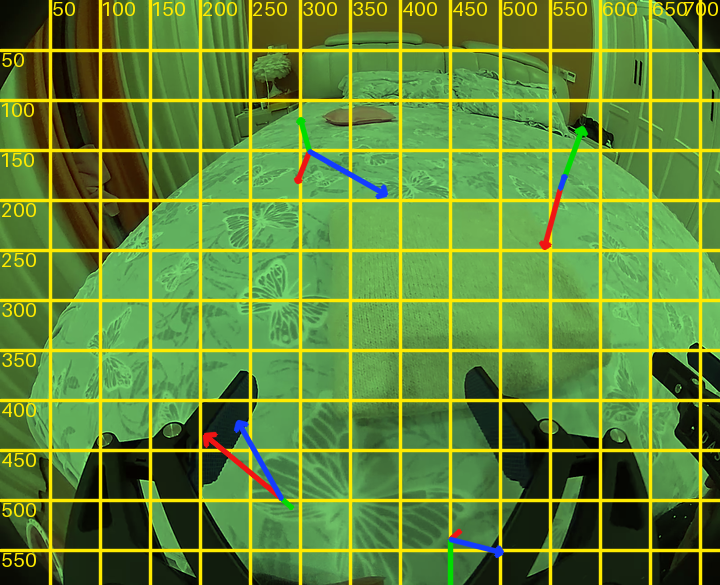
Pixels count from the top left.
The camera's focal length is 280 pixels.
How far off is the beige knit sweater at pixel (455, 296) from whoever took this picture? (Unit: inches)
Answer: Depth: 7.2 in.
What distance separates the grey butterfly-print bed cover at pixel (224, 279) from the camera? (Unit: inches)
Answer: The depth is 12.1 in.
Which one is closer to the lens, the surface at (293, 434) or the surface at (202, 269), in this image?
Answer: That's the surface at (293, 434).
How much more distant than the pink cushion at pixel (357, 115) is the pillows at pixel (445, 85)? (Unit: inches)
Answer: Depth difference is 10.9 in.
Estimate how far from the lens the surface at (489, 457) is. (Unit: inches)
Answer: About 6.4 in.
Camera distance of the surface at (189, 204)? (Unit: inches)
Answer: I'd say 18.6 in.
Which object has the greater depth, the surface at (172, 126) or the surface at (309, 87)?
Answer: The surface at (309, 87) is further.
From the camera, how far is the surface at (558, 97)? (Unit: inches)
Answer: Depth: 44.0 in.
